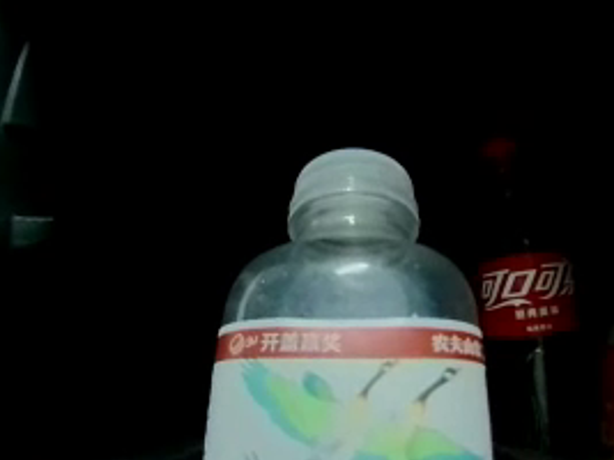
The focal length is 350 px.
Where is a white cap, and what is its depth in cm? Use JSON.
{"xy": [352, 169], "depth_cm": 9.5}
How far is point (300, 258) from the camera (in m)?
0.078
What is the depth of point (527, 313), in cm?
17.5
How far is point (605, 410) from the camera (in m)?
0.143
